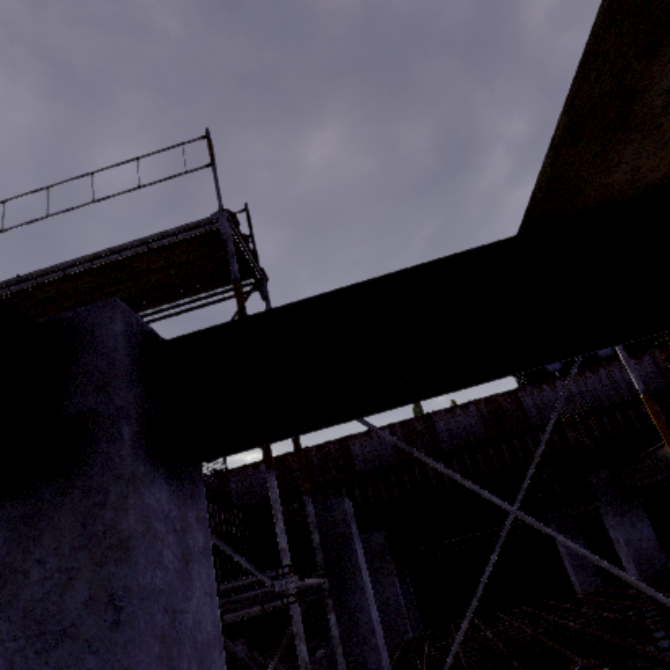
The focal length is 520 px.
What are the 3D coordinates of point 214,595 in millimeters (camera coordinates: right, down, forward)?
(-442, 956, 1907)

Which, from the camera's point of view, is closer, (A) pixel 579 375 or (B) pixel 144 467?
(B) pixel 144 467

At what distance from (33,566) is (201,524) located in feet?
2.00

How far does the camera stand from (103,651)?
4.45ft

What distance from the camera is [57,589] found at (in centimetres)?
145

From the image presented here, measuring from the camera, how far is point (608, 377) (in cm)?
2094

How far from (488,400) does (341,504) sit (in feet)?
61.5

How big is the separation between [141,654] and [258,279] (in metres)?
6.20

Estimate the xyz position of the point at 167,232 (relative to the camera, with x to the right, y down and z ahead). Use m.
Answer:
(-1.96, -1.20, 6.11)

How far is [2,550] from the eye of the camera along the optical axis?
152 centimetres

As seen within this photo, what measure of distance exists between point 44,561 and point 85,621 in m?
0.22

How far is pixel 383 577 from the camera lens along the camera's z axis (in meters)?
10.4

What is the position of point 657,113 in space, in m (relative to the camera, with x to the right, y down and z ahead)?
(0.88, -0.61, 1.43)

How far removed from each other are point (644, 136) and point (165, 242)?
5.40 m

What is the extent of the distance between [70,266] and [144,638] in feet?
19.2

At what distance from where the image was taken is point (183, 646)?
1.59 meters

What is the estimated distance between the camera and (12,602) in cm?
145

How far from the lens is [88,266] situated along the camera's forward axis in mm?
6124

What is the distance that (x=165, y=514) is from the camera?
172cm
